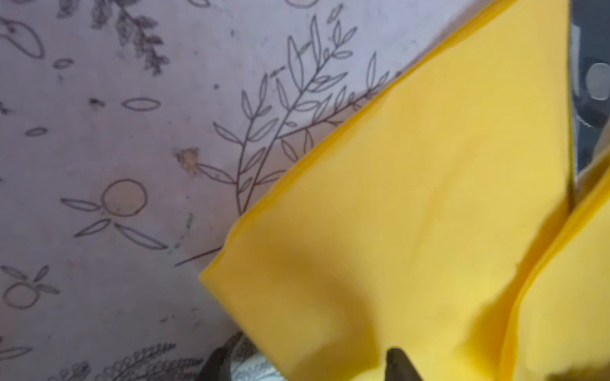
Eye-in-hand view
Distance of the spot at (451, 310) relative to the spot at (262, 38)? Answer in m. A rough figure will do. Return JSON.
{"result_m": 0.09}

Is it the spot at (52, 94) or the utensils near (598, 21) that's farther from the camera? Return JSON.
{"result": "utensils near (598, 21)"}

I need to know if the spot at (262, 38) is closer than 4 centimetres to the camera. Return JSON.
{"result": false}

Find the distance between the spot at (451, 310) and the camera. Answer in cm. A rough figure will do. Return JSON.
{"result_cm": 11}

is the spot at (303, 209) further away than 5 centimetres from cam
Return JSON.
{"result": true}

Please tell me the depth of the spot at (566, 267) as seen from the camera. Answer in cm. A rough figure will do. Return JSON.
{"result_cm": 12}

